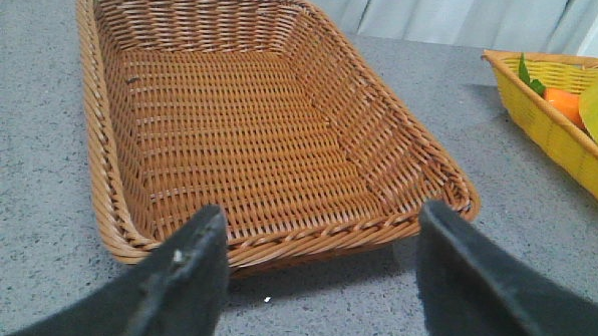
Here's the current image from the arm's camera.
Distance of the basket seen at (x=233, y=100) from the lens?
453 millimetres

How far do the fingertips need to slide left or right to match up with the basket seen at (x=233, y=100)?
left 76 millimetres

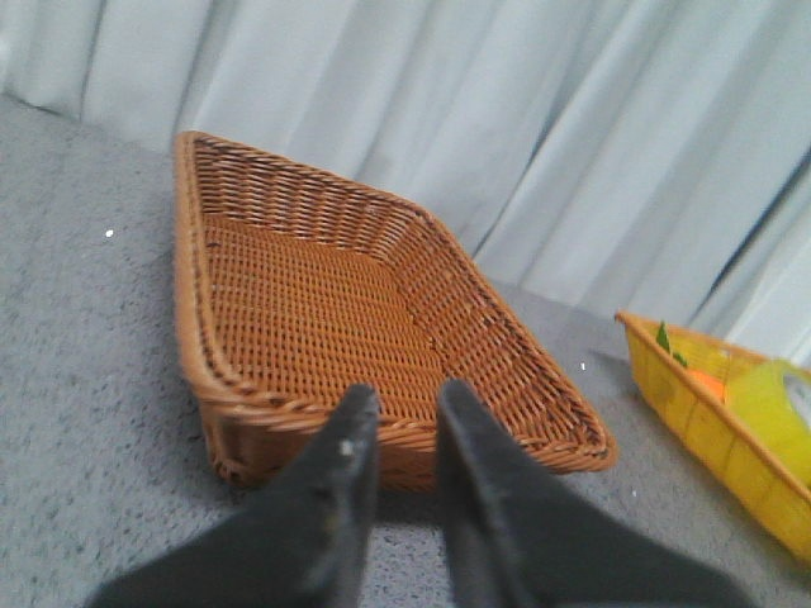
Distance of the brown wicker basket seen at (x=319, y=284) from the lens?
481 millimetres

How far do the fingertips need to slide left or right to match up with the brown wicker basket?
left 61 millimetres

